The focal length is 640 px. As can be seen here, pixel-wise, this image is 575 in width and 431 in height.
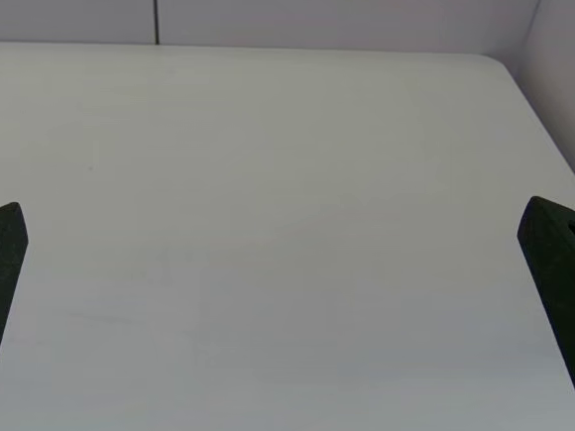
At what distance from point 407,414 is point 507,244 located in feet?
0.583

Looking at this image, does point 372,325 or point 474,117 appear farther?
point 474,117

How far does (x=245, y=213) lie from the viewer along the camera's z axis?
0.481 m

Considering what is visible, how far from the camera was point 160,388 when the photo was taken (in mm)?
351

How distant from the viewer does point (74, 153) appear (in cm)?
52.6

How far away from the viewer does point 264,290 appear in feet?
1.378

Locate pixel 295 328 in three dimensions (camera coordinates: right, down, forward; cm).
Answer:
(0.4, 7.0, 39.8)

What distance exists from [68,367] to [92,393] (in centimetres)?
2.5

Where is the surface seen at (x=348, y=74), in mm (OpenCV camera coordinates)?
(60, -143, 673)

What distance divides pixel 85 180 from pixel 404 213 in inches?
9.83

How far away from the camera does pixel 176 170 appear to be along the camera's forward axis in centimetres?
51.7

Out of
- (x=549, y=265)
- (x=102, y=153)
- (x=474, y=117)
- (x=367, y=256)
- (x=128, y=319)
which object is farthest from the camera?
(x=474, y=117)

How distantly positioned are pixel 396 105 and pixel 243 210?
0.731ft

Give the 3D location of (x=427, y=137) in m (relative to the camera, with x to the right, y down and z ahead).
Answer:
(0.122, -0.069, 0.590)

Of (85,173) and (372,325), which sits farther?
(85,173)

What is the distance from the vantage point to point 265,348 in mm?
383

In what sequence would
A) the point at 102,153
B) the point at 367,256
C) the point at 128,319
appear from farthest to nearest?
the point at 102,153 > the point at 367,256 > the point at 128,319

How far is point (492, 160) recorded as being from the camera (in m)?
0.569

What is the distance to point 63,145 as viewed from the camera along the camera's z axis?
53.2 cm

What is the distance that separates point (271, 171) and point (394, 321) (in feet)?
0.576

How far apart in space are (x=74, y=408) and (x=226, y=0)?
0.458 m

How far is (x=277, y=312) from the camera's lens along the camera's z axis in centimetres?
40.7
